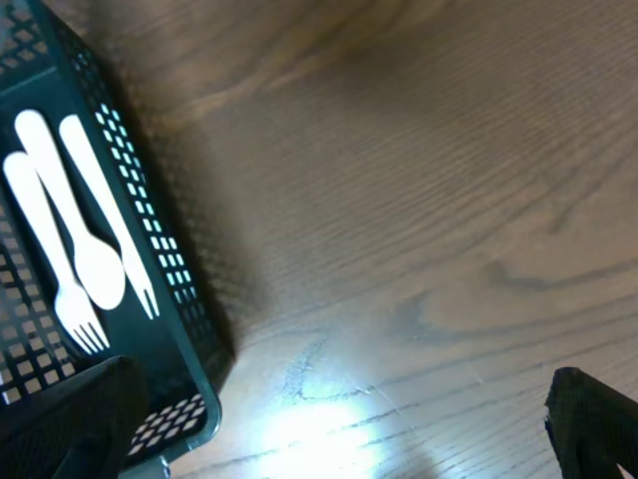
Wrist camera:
Q1. How far would the fingers have to move in a straight line to touch the black basket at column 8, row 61 (meters)? Format: JSON
A1. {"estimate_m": 0.350}

